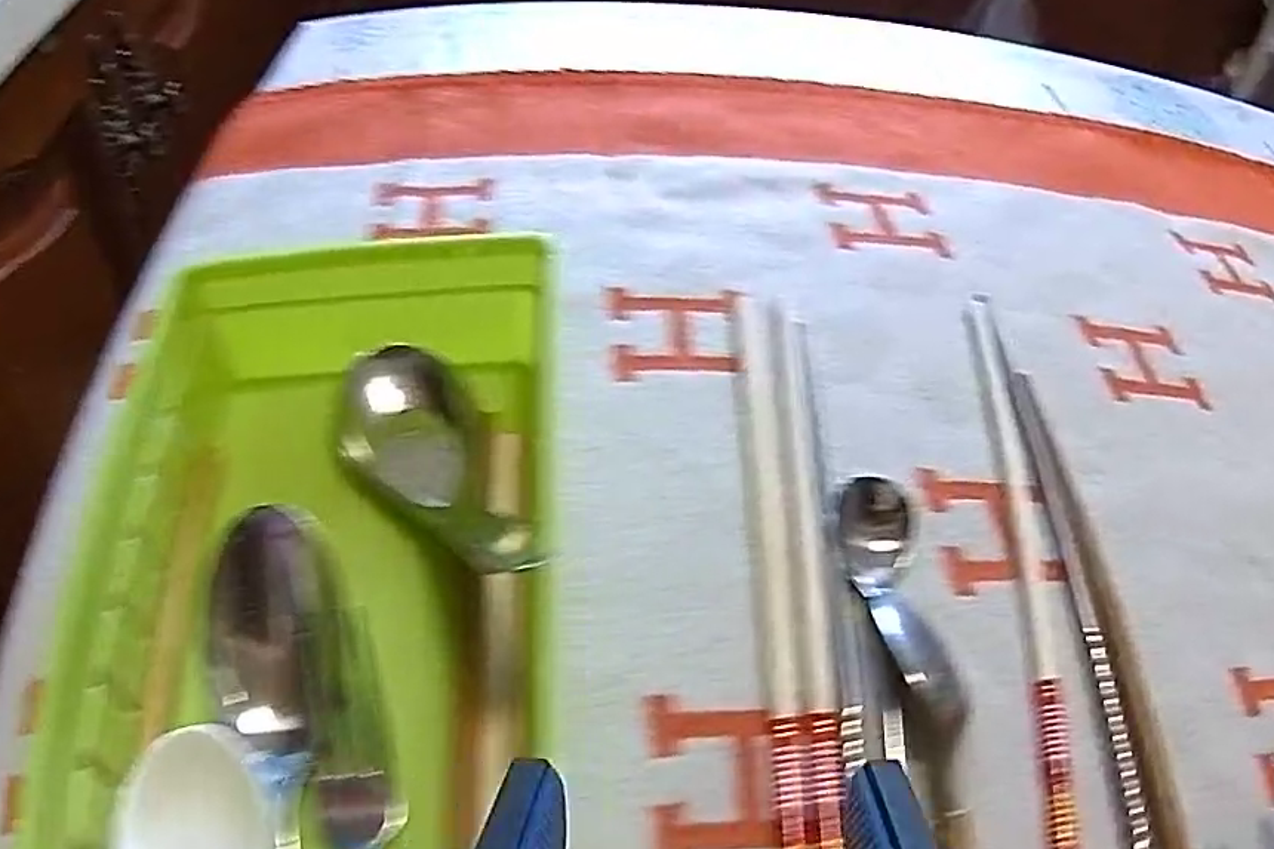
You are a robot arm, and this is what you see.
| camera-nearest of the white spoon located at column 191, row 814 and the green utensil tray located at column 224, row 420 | The white spoon. |
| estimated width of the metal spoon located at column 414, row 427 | 3.3 cm. |
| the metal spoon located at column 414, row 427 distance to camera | 24.8 cm. |
